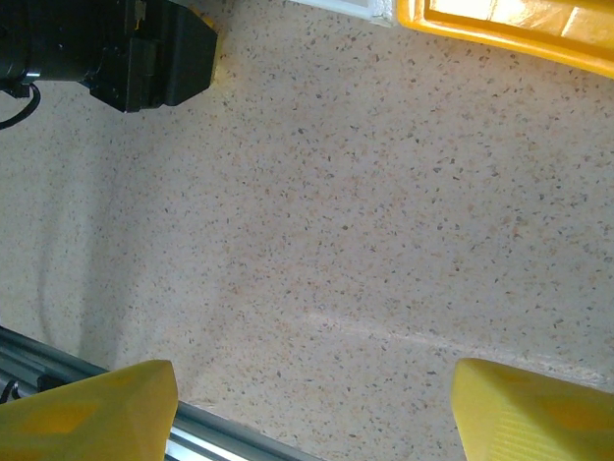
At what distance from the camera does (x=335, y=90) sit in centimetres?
25.4

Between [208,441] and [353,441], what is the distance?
16.3cm

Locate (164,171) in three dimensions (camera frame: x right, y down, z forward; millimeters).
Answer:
(-128, -53, 345)

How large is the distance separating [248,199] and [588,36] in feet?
0.73

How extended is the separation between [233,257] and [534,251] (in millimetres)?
216

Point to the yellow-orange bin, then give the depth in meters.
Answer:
(502, 26), 0.172 meters

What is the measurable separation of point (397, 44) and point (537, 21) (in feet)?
0.27

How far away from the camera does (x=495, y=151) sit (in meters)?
0.21

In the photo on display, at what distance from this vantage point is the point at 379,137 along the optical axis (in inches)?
9.60

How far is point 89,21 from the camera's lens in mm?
208

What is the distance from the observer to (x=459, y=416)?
8.9 centimetres

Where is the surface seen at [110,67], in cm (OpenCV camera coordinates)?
(-11.3, -9.4, 22.1)

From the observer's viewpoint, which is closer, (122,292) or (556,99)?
(556,99)

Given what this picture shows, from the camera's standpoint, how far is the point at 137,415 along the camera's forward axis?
0.07m

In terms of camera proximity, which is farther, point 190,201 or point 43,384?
point 43,384

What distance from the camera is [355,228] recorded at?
10.27 inches

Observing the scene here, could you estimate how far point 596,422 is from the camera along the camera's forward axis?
6.5 centimetres

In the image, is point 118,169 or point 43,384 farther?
point 43,384
